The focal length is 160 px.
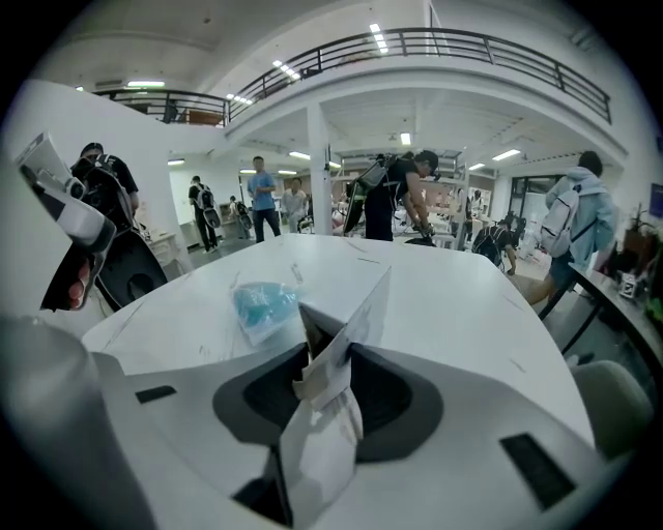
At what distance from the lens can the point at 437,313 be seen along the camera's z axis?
0.178 m

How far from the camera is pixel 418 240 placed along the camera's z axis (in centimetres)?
145.7

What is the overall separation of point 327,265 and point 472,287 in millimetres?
280

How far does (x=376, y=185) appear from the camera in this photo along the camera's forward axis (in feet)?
3.495

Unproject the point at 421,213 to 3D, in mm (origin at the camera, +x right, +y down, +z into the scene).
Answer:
(728, -446, 1121)

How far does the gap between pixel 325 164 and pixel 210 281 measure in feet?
7.872

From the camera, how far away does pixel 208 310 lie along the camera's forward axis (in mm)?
198

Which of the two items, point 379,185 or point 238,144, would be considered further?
point 238,144

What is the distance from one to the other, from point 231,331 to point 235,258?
0.940ft

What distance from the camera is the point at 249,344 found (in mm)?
150

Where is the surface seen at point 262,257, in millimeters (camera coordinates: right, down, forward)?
(-176, -31, 386)

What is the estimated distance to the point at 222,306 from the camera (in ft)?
0.676

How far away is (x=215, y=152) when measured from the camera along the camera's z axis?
294.2cm

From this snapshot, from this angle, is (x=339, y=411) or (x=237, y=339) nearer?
(x=339, y=411)

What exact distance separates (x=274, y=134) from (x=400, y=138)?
285.2cm

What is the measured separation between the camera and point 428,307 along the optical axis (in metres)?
0.189

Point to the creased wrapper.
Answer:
(348, 331)

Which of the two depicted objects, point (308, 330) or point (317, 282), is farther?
point (317, 282)
